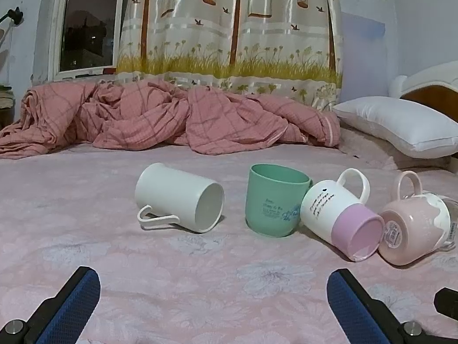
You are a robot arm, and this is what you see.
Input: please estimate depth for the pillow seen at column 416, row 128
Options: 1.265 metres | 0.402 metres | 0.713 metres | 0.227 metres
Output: 0.713 metres
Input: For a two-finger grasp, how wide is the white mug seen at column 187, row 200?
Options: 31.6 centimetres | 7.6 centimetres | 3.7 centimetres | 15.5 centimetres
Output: 7.6 centimetres
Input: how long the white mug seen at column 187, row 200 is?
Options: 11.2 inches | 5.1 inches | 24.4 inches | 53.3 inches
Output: 5.1 inches
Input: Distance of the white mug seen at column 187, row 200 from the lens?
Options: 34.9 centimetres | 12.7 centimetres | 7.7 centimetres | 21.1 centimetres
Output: 34.9 centimetres
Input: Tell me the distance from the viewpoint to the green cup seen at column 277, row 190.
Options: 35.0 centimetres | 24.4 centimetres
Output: 35.0 centimetres
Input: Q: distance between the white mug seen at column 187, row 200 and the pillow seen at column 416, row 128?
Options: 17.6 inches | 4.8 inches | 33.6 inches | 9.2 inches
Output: 33.6 inches
